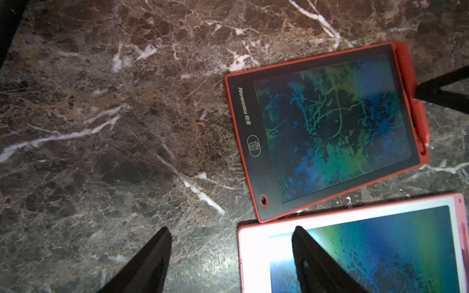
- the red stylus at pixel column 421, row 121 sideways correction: Right 0.23 meters
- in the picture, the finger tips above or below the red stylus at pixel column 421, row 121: Below
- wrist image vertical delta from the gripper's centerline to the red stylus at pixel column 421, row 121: Up 0.02 meters
